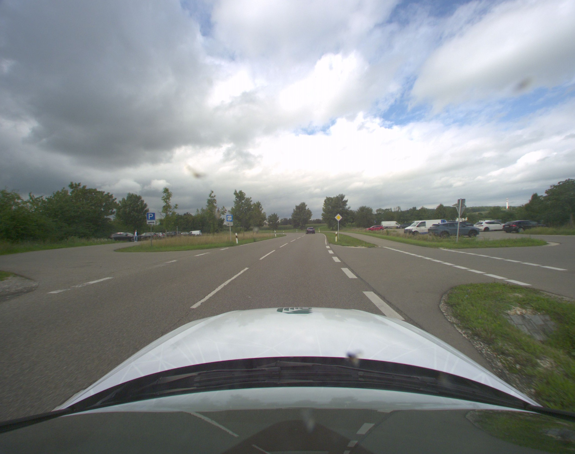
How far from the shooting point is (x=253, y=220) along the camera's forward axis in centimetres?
4258

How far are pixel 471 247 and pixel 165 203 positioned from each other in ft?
83.0

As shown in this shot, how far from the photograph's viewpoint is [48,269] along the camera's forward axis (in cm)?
823

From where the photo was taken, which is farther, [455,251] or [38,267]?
[455,251]

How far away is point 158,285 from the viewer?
18.4 feet

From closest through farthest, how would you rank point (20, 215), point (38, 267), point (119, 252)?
point (38, 267) → point (119, 252) → point (20, 215)

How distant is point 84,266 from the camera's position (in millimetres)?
8775

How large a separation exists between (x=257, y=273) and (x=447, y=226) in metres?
22.1

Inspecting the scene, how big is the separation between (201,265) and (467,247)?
49.9 feet

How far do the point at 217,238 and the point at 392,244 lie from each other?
1783cm

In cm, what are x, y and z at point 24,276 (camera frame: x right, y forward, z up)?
(-882, 712, -167)

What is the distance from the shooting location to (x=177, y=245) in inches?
699

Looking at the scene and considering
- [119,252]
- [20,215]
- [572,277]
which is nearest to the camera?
[572,277]

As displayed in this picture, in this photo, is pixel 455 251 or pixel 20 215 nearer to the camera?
pixel 455 251

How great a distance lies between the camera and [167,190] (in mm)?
21549

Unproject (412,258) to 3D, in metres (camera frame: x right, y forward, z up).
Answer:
(5.60, 9.92, -1.47)

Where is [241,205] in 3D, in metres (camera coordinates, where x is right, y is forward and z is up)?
(-7.77, 33.49, 3.15)

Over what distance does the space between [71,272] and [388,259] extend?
40.2ft

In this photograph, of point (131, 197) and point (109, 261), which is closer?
point (109, 261)

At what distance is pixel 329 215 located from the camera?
65548mm

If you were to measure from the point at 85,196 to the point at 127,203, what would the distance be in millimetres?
13783

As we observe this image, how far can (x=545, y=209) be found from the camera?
84.8ft

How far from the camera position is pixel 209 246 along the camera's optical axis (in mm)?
16752
